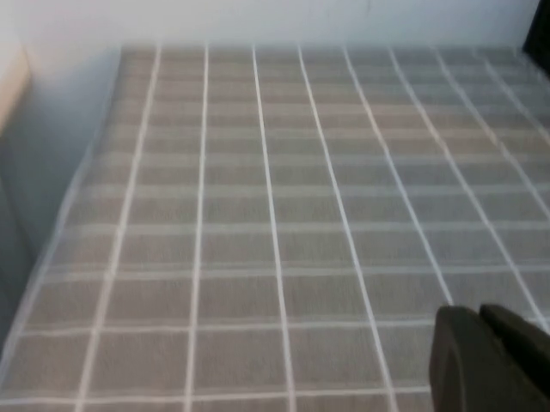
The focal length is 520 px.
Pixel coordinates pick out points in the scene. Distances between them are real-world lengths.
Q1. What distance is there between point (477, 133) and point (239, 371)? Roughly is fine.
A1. 12 in

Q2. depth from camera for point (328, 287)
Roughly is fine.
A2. 12 in

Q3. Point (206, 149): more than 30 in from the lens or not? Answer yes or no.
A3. no

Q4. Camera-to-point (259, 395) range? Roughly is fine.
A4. 10 in

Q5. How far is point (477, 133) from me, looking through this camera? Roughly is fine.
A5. 18 in

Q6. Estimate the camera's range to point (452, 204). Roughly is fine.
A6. 15 in

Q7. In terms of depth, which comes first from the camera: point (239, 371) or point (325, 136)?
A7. point (239, 371)

